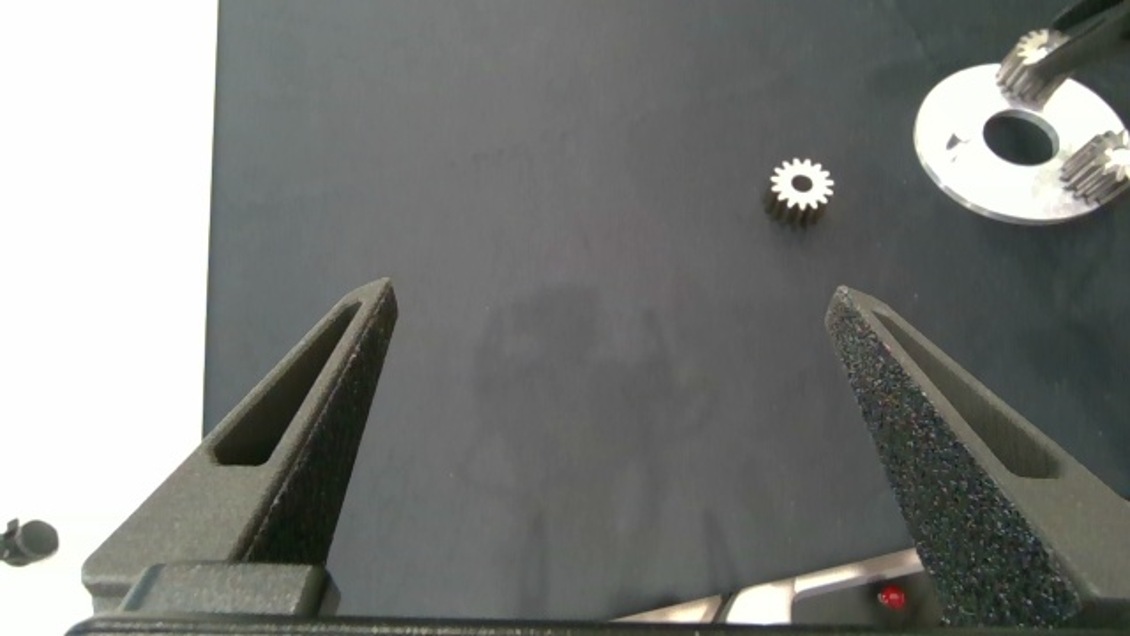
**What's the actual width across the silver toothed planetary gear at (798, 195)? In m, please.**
0.04 m

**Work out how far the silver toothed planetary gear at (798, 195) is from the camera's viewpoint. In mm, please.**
399 mm

